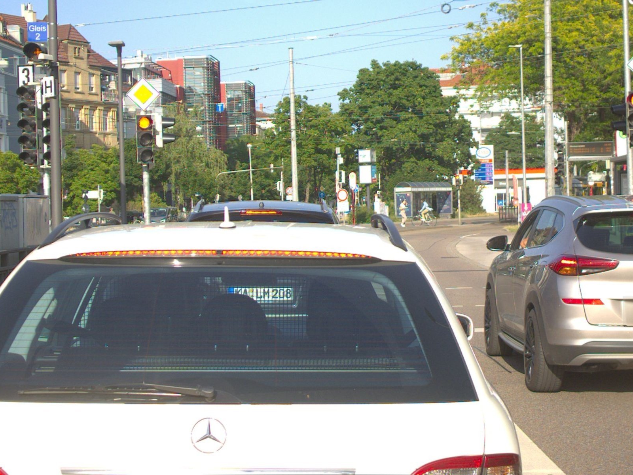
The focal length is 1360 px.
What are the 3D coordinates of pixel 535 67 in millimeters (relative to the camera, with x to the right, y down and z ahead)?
(11003, -8460, 67963)

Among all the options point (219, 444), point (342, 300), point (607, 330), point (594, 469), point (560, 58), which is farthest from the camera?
point (560, 58)

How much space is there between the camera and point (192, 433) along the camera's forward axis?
333cm

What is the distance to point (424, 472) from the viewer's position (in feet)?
10.9

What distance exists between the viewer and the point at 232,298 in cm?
347

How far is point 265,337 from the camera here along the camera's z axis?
11.4 feet

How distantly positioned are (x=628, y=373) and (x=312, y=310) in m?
7.40

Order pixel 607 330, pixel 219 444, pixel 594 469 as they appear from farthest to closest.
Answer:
pixel 607 330
pixel 594 469
pixel 219 444

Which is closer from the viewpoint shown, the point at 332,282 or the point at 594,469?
the point at 332,282

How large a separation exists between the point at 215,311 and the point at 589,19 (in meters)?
68.4

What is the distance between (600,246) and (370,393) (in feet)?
24.8

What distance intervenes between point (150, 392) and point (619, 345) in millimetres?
7467

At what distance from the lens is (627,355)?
10406 millimetres

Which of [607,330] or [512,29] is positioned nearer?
[607,330]

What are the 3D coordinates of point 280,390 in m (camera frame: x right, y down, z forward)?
(-0.09, 0.40, 3.56)

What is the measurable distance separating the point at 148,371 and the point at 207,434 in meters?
0.46

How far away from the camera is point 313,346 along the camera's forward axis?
356cm

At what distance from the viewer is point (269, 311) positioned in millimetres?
3613

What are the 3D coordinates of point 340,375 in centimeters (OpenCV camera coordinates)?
(7, 39, 384)

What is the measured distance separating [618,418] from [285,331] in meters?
7.15

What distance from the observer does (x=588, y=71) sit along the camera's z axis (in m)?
69.0

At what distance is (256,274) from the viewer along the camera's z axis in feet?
12.4

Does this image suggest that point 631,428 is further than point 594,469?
Yes
